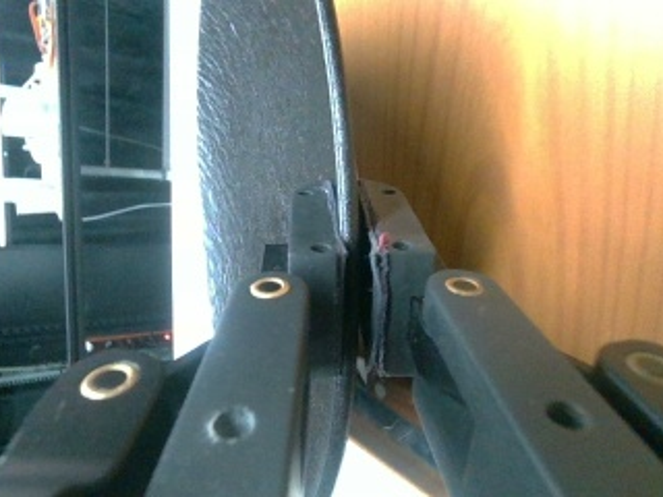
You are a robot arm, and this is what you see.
> distance from camera to point (x=458, y=148)? Use inches. No need to be exact. Leave out the unit.
6
> Tell me: point (x=446, y=379) or point (x=506, y=75), which is nearer the camera?
point (x=446, y=379)
> What's the z-distance of point (x=386, y=77) from the camera? Use inches. No need to be exact. Leave out the unit.
7
> Calculate the distance from point (x=506, y=75) to point (x=386, y=77). Use inches. No need to be exact. Leave out the unit.
2
